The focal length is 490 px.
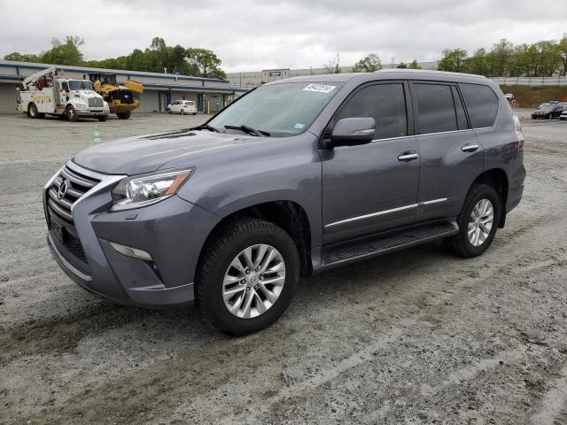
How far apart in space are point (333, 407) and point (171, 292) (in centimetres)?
121

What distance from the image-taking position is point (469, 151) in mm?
4871

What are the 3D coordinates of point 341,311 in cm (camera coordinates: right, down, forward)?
(47, 80, 392)

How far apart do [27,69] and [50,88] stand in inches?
628

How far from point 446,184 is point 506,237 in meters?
2.00

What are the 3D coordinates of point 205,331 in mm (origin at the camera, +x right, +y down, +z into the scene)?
(-574, 873, 3561)

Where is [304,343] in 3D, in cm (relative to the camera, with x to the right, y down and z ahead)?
(15, 91, 340)

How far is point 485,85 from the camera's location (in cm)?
539

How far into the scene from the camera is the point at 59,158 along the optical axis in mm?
12164

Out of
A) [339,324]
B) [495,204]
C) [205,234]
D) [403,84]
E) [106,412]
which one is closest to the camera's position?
[106,412]

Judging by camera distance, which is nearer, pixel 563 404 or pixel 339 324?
pixel 563 404

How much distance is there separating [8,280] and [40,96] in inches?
1229

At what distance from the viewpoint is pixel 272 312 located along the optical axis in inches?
140

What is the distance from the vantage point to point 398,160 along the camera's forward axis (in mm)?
4180

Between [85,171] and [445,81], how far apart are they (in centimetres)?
351

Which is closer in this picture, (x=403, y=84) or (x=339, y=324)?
(x=339, y=324)

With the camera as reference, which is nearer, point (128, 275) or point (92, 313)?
point (128, 275)

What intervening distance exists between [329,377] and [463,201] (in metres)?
2.77

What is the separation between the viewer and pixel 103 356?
126 inches

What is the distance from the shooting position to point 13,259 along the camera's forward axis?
194 inches

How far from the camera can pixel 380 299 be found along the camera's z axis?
4.16 m

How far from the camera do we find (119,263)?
3014mm

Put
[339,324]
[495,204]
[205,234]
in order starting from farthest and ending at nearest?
[495,204] > [339,324] > [205,234]
